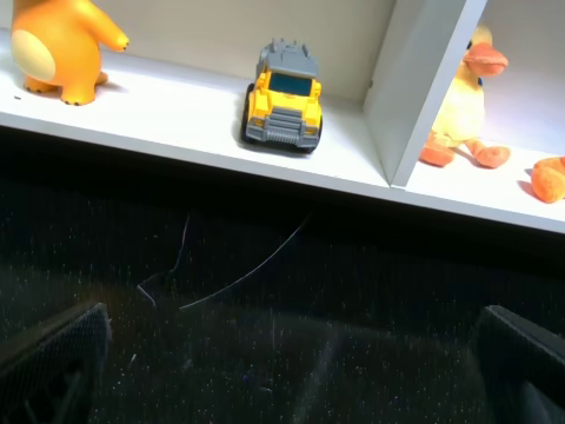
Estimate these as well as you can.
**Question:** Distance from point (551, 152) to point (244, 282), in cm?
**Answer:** 37 cm

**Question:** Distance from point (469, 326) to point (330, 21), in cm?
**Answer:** 33 cm

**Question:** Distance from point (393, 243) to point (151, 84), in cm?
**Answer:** 30 cm

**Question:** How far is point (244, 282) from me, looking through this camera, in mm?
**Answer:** 317 mm

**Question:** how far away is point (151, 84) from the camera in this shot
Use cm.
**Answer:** 38 cm

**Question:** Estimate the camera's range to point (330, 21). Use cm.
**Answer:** 41 cm

